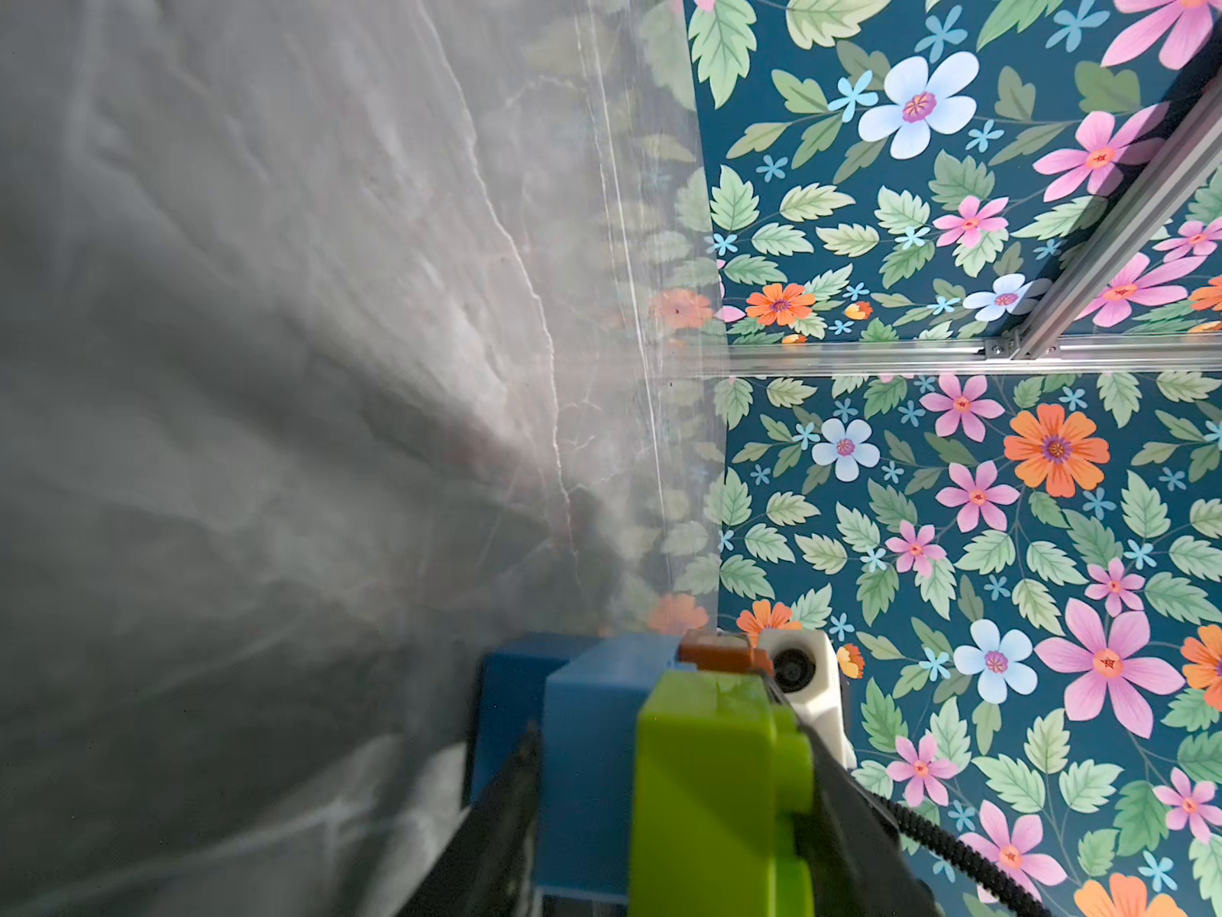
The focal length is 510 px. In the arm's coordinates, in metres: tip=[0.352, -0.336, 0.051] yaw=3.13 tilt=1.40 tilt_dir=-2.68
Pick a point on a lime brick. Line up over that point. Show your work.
Lime brick: at (716, 793)
Where the gripper would land: (485, 732)
Error right in the picture ≈ -0.029 m (as if seen from straight overhead; perspective puts the point's pixel right of the landing spot)
Error up in the picture ≈ 0.011 m (as if seen from straight overhead; perspective puts the point's pixel below the landing spot)
Picture right, in the arm's axes = (cos(yaw), sin(yaw)) = (cos(3.13), sin(3.13)) = (-1.000, 0.012)
Picture up, in the arm's axes = (-sin(yaw), cos(yaw)) = (-0.012, -1.000)
Move = error right × picture right + error up × picture up = -0.029 × (-1.000, 0.012) + 0.011 × (-0.012, -1.000) = (0.029, -0.011) m
Goal = tip + move = (0.352, -0.336) + (0.029, -0.011) = (0.381, -0.347) m
Length of the move = √(0.029² + (-0.011)²) = 0.031 m
Lined up to begin with (within 0.02 m)? 0.031 ≥ 0.02, so no
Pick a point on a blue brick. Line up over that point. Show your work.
Blue brick: at (592, 763)
Where the gripper would land: (485, 732)
Error right in the picture ≈ -0.019 m (as if seen from straight overhead; perspective puts the point's pixel right of the landing spot)
Error up in the picture ≈ 0.007 m (as if seen from straight overhead; perspective puts the point's pixel below the landing spot)
Picture right, in the arm's axes = (cos(yaw), sin(yaw)) = (cos(3.13), sin(3.13)) = (-1.000, 0.012)
Picture up, in the arm's axes = (-sin(yaw), cos(yaw)) = (-0.012, -1.000)
Move = error right × picture right + error up × picture up = -0.019 × (-1.000, 0.012) + 0.007 × (-0.012, -1.000) = (0.019, -0.007) m
Goal = tip + move = (0.352, -0.336) + (0.019, -0.007) = (0.371, -0.343) m
Length of the move = √(0.019² + (-0.007)²) = 0.02025 m
Lined up to begin with (within 0.02 m)? 0.02025 ≥ 0.02, so no
